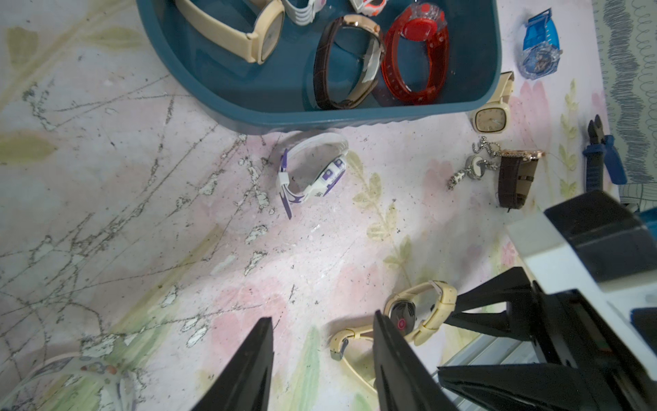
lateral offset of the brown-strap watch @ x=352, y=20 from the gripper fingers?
2.1cm right, roughly.
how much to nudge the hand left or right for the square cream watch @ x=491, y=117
Best guess: 18.7cm right.
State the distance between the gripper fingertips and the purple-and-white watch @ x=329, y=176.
Looks like 9.4cm.
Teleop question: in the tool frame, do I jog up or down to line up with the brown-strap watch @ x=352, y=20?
Go up.
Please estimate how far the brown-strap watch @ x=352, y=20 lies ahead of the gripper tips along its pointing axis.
About 13.6cm along the axis.
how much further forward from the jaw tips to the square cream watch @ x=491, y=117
20.4cm more.
